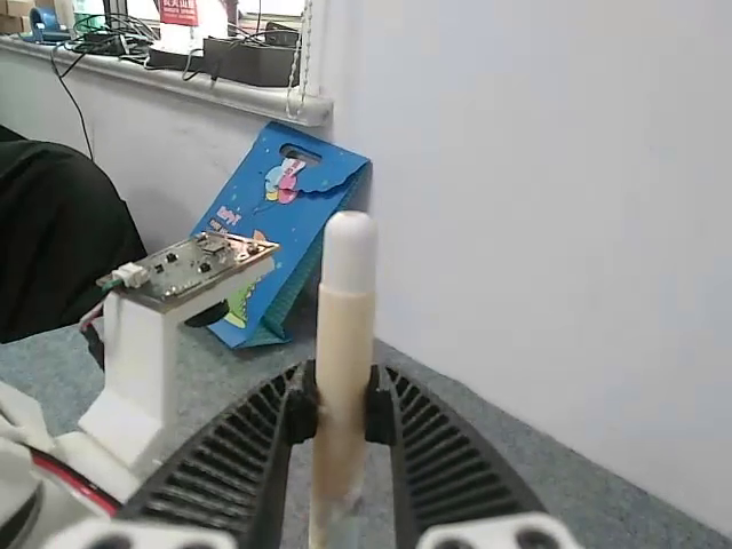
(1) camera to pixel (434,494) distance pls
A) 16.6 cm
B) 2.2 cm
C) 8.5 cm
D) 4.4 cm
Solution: C
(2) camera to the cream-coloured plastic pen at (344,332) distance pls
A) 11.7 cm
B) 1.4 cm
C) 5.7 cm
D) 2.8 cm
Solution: A
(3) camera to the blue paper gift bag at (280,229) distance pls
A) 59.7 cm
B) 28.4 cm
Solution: A
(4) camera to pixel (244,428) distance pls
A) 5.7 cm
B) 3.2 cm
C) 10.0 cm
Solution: C
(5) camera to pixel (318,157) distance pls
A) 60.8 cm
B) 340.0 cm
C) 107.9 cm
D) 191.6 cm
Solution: A
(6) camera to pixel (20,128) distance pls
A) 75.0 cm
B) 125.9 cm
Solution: B
